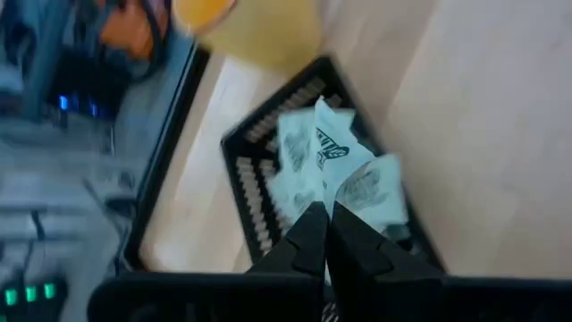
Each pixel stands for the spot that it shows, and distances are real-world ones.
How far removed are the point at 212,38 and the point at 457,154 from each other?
178mm

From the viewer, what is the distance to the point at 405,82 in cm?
20.9

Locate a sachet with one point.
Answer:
[358,182]

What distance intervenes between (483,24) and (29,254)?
11.770 ft

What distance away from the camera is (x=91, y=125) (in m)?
2.59

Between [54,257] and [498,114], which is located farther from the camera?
[54,257]

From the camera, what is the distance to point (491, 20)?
18.2 cm

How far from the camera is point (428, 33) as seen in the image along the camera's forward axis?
0.668 feet

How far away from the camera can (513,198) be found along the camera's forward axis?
0.536 feet

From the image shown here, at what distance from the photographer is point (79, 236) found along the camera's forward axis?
2489 millimetres

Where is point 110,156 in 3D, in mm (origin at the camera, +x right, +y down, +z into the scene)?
(-1464, -61, 2358)

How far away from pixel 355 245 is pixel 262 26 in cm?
17.4

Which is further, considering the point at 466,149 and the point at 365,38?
the point at 365,38

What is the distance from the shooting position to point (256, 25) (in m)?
0.19

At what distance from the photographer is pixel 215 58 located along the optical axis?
34.4 cm

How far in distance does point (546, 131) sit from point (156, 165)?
37.0cm

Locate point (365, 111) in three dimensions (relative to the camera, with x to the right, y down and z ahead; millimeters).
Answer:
(59, -40, 224)

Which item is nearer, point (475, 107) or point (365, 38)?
point (475, 107)
